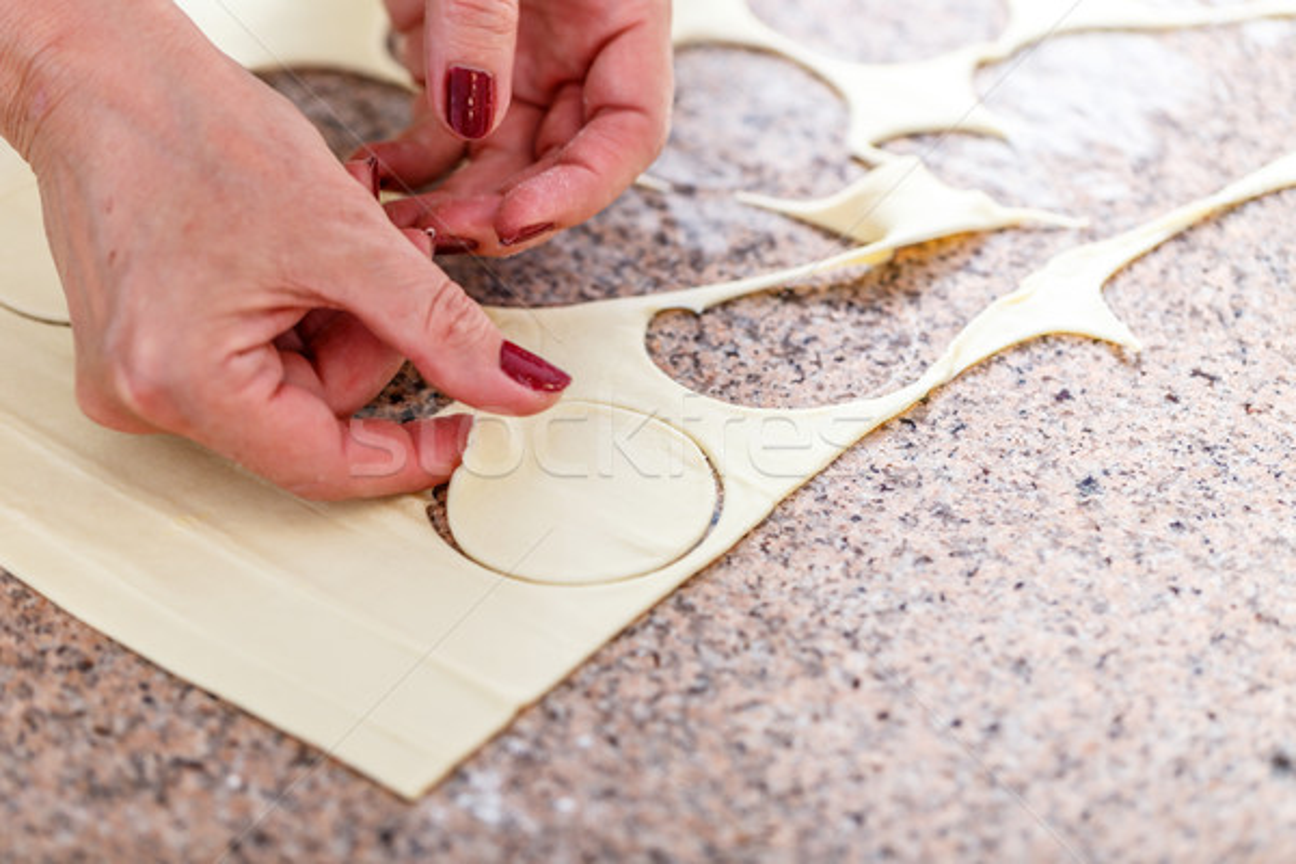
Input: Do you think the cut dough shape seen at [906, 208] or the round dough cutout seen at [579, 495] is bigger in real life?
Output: the cut dough shape
